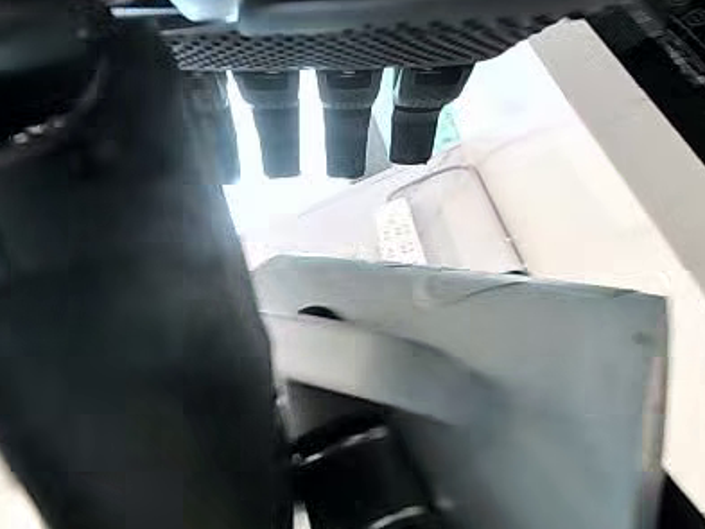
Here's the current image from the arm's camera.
> How much farther from the camera is the spot at pixel column 562, row 101 than the spot at pixel column 420, row 302? (in centimetres)
28.2 centimeters.
> How much farther from the camera is the spot at pixel column 513, row 323 than the spot at pixel column 212, row 434? (in centimetres)
2.6 centimeters.
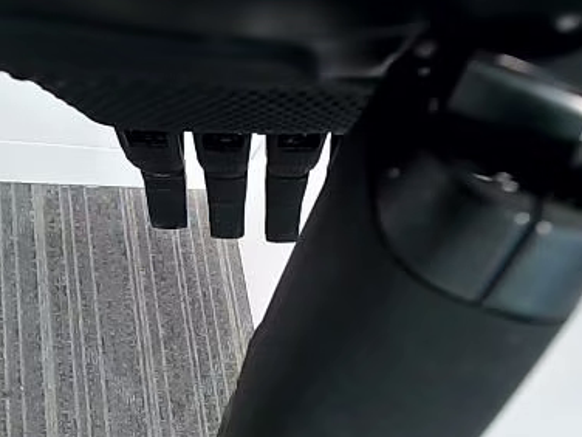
> How much farther from the camera is the spot at pixel column 45, row 216 than the spot at pixel column 520, row 417? (in centimetres)
28.5 centimeters.
